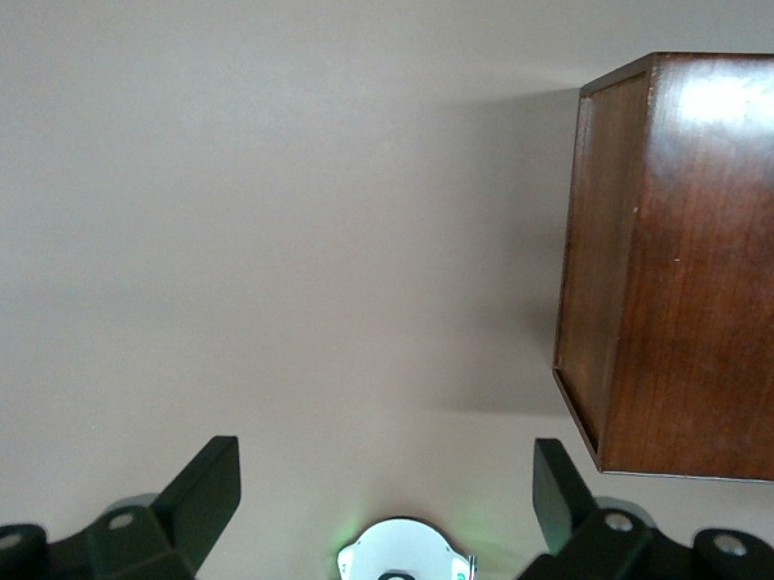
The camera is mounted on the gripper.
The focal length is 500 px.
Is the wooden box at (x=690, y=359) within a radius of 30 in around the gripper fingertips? Yes
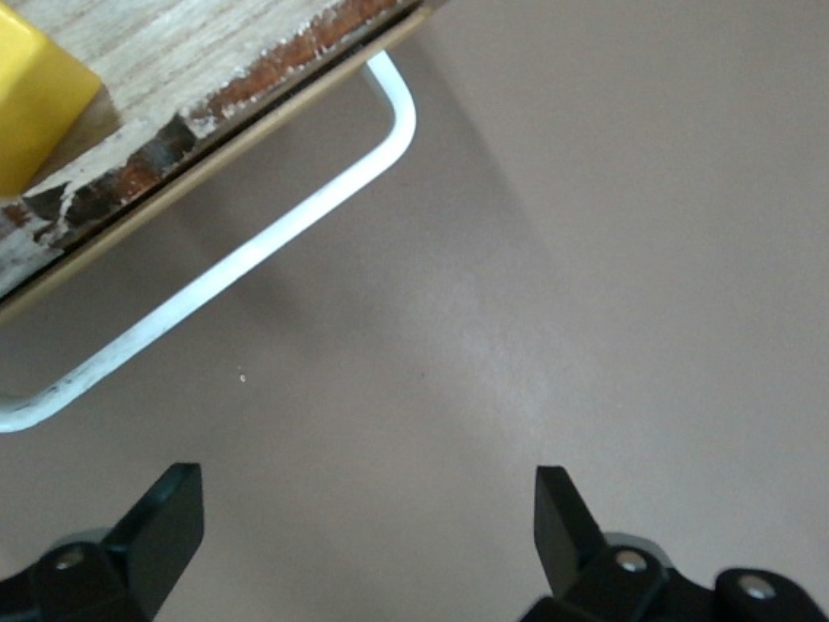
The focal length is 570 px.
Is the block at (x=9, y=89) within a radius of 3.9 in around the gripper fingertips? No
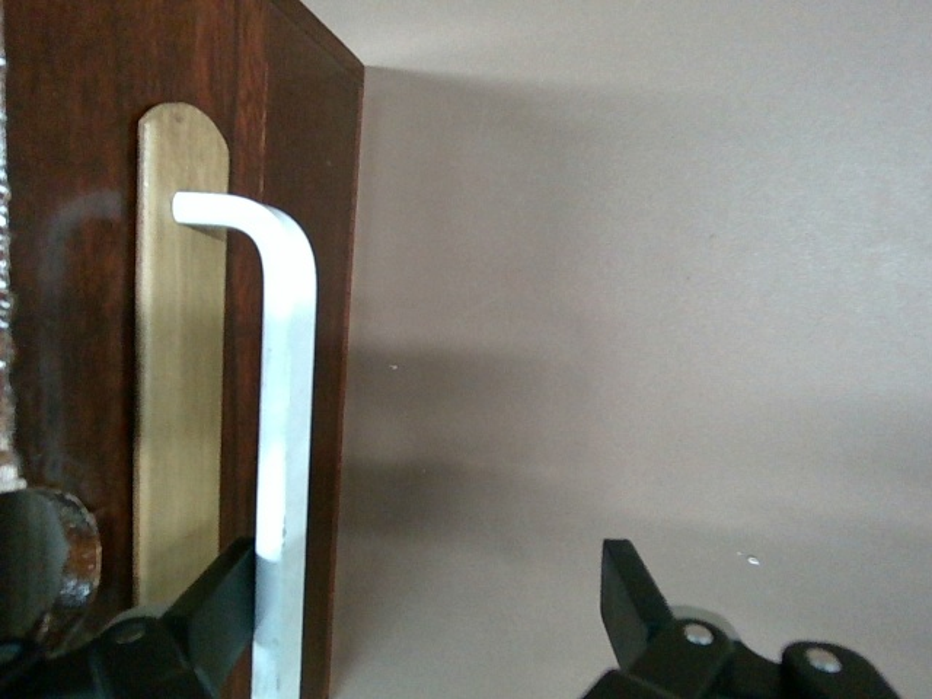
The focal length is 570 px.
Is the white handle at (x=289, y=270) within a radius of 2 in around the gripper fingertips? No
